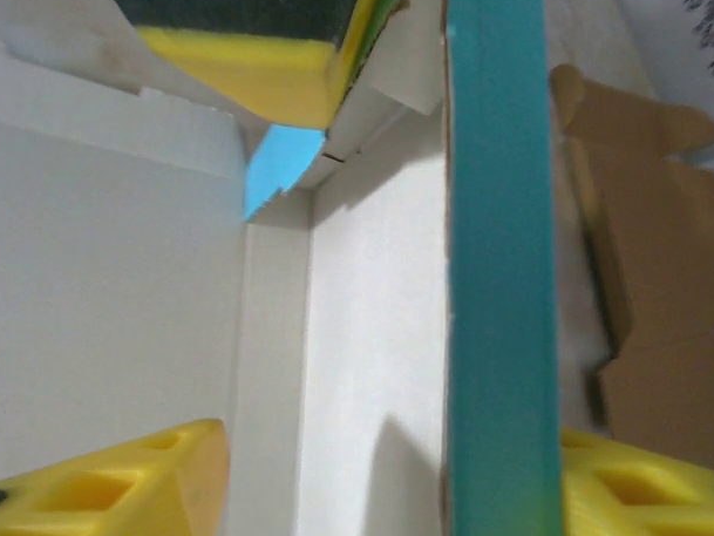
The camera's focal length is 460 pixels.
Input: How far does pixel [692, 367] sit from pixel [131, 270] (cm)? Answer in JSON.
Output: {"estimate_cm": 38.5}
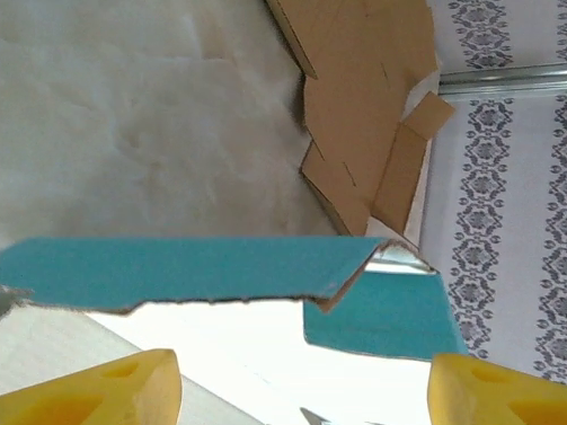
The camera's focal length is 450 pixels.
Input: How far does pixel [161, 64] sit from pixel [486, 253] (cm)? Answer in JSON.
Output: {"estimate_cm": 61.2}
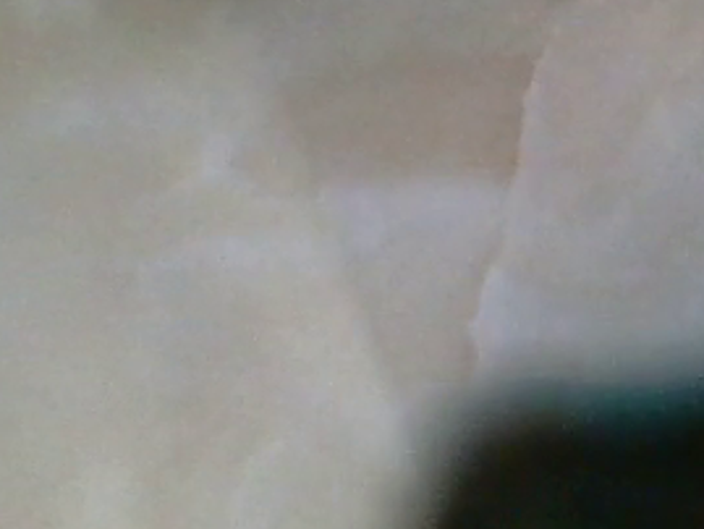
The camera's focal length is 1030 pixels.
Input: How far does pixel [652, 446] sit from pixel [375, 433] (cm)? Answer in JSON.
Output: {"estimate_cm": 3.6}
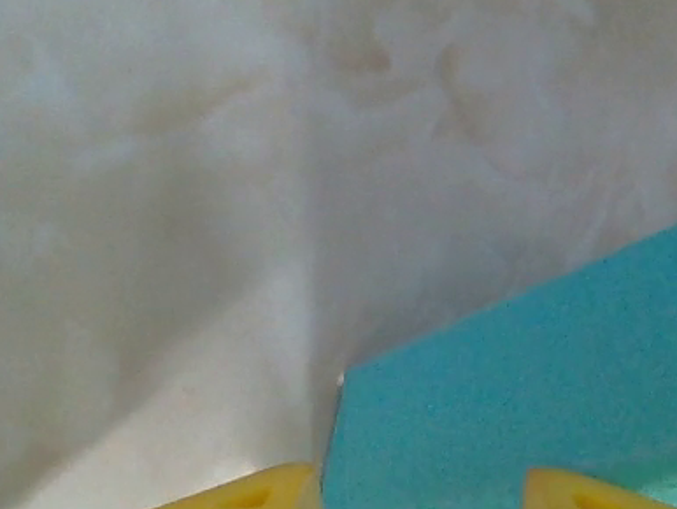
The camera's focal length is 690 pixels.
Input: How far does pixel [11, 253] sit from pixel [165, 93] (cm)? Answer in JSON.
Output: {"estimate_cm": 3.2}
